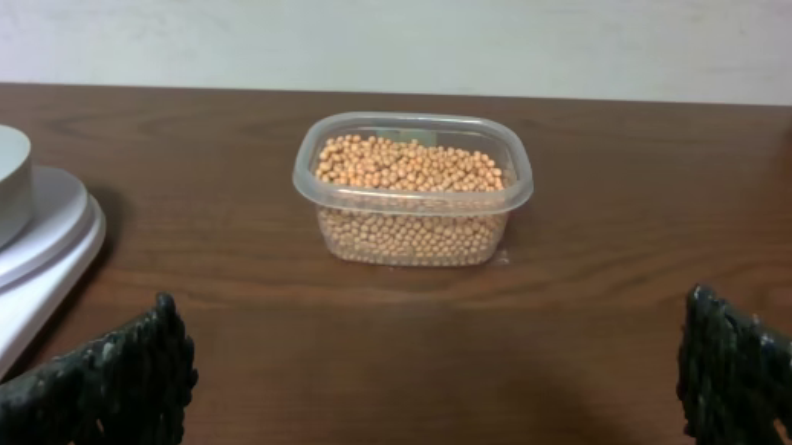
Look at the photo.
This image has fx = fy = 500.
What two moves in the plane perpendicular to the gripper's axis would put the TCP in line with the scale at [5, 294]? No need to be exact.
left: 9 inches, then down: 4 inches
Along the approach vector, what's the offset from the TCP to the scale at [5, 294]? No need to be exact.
6 inches
